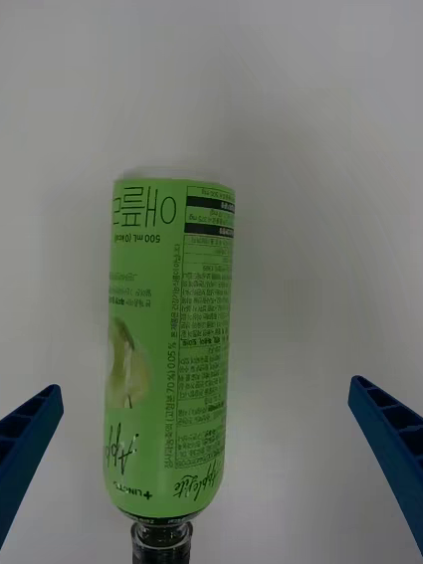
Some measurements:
1. The spot at pixel (321, 35) or the spot at pixel (106, 452), farther from camera? Answer in a sentence.
The spot at pixel (321, 35) is further away.
2. The bottle at (173, 359) or the spot at pixel (348, 272), farther from camera? Answer in a sentence.
The spot at pixel (348, 272) is further away.
3. The spot at pixel (408, 396) or the spot at pixel (145, 288), farther from camera? Answer in a sentence.
The spot at pixel (408, 396) is further away.
4. depth of the spot at pixel (27, 45)
Give it in m. Tell me briefly.
Looks like 0.246 m.
5. Please report the distance between the lens and the spot at pixel (348, 185). Give it in m. Answer in a sentence.
I'd estimate 0.230 m.
6. I'm wondering how far the spot at pixel (348, 272) is from the bottle at (173, 359). Give it in m. Answer in a sentence.
I get 0.119 m.
